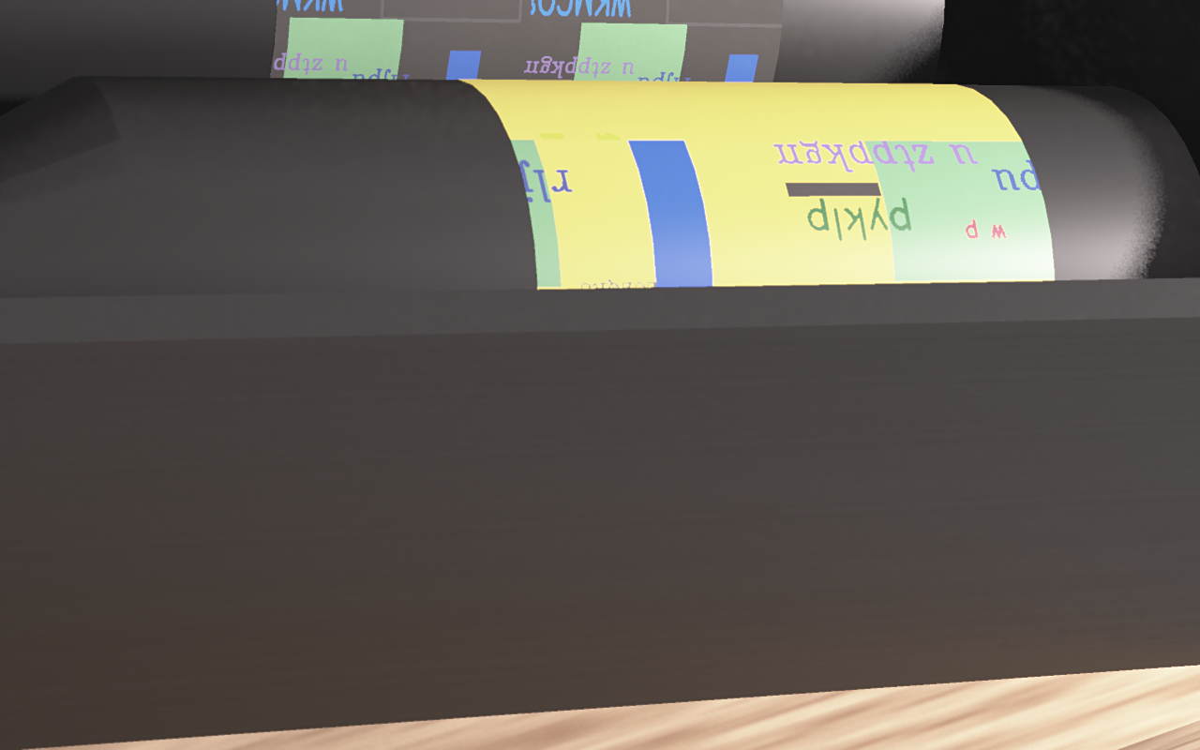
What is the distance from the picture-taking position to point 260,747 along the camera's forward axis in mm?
663

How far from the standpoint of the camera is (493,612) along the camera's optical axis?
2.151 ft

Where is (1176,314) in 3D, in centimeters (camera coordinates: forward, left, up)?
(64.3, -10.9, 1.1)

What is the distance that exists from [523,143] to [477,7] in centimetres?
5.7

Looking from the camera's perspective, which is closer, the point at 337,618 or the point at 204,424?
the point at 204,424

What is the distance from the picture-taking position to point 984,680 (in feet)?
2.40

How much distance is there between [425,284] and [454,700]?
0.09 metres

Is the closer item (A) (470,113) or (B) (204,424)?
(B) (204,424)

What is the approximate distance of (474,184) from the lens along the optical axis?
65.2 cm

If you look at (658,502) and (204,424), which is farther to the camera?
(658,502)

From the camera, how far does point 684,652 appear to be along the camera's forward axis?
68.8 cm

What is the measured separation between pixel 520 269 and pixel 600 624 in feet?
0.24

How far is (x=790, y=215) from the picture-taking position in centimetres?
67.7

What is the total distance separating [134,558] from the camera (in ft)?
2.00

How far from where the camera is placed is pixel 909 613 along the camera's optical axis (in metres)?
0.70

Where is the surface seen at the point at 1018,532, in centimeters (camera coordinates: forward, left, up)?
(68.8, -8.4, -3.2)

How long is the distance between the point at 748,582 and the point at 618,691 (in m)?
0.04

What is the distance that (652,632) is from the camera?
678 millimetres

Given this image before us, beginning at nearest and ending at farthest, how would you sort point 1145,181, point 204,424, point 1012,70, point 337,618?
point 204,424, point 337,618, point 1145,181, point 1012,70

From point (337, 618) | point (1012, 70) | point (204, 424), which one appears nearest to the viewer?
point (204, 424)

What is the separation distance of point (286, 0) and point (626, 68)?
0.08m

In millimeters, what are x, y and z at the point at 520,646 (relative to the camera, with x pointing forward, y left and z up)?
(668, 16, -53)

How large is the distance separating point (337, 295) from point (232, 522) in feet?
0.17
